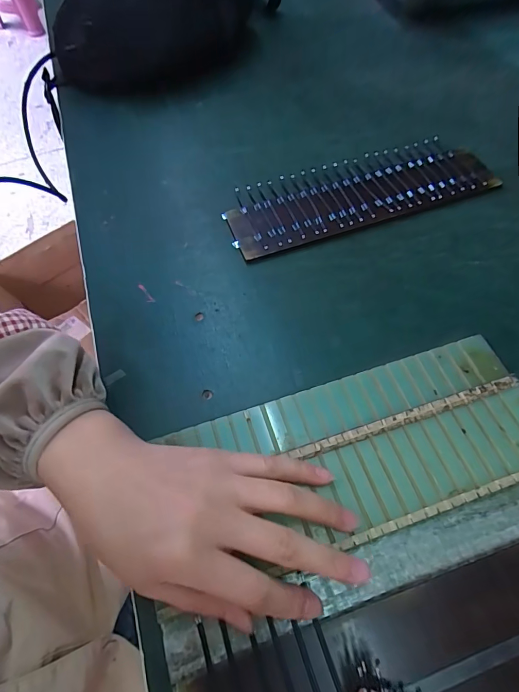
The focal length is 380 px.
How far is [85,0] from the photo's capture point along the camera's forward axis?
0.446 m

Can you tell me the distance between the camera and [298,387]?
27.4 centimetres

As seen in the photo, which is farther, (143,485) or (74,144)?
(74,144)

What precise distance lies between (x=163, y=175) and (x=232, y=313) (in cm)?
18.9

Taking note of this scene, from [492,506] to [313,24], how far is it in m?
0.689

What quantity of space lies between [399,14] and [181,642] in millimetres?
739

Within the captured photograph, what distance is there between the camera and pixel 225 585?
18.0 centimetres

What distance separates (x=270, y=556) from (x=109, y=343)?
0.652 ft

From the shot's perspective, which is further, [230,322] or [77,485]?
[230,322]

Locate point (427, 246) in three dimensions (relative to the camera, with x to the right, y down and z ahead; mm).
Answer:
(151, -89, 341)

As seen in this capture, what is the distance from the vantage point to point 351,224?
13.73 inches

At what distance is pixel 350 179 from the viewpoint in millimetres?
376

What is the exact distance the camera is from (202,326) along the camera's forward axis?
1.004 ft

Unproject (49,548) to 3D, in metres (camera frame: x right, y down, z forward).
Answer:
(-0.187, 0.180, 0.338)

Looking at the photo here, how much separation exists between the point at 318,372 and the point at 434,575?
14.0cm

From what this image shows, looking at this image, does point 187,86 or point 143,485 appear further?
point 187,86

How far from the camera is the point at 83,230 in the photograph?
1.190 feet

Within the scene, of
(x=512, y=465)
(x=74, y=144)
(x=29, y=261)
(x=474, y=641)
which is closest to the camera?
(x=474, y=641)

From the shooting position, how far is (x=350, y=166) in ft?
1.268

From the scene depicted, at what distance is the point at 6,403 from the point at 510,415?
1.033 feet

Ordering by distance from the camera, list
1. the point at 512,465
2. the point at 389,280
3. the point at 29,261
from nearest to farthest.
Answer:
1. the point at 512,465
2. the point at 389,280
3. the point at 29,261

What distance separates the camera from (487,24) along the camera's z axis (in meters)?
0.523

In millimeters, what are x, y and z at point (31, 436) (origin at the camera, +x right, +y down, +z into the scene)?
(-130, 52, 217)
